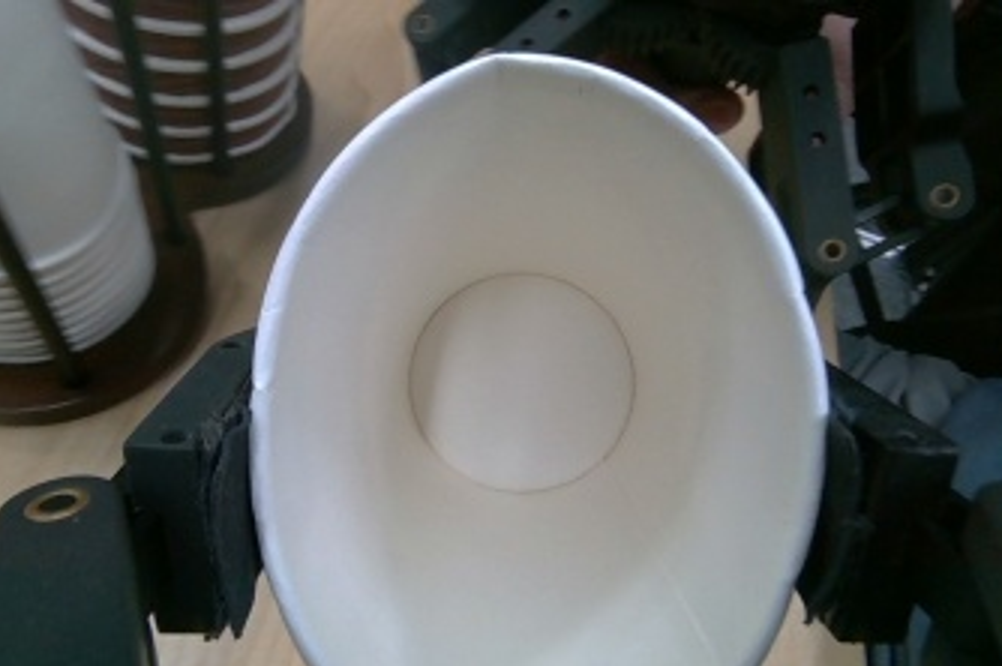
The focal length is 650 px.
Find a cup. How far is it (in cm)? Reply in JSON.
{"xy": [541, 391], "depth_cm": 13.3}
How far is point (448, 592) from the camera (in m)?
0.09
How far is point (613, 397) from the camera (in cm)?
12.8
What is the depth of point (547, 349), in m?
0.13
